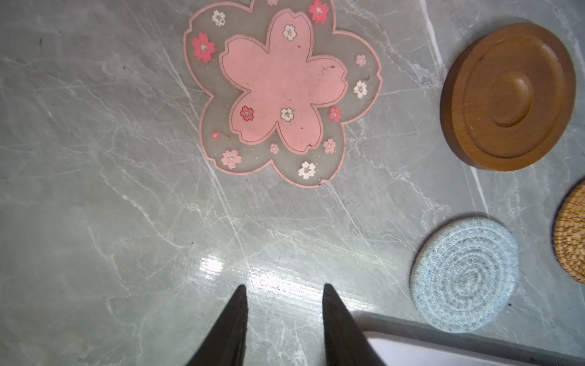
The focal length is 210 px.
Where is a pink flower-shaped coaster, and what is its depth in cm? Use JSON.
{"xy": [289, 78], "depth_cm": 16.2}
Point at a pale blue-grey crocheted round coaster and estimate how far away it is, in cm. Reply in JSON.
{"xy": [464, 276], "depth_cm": 19.2}
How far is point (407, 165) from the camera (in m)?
0.179
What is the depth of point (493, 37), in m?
0.161
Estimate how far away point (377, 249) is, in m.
0.189
